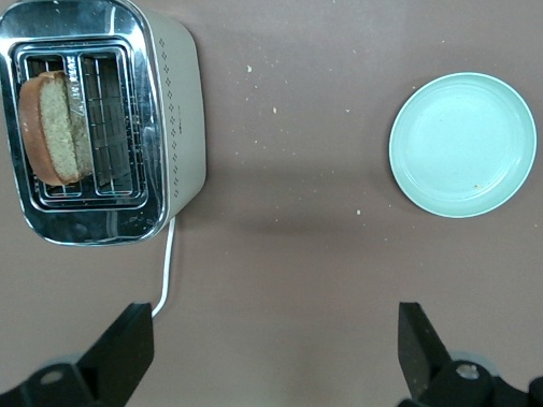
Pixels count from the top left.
Input: gripper to the slice at (55, 133) move?? left right up down fwd back
(Unit: cm)
Output: 21.3 to the left, then 6.2 up, then 21.3 forward
Input: How far apart sideways are the gripper tips and the toaster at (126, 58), and in what direction in cm?
Output: 15.7 to the left
Input: Would the gripper still be short of the toaster after advancing 9.6 cm in the direction it points? True or false?
Output: true
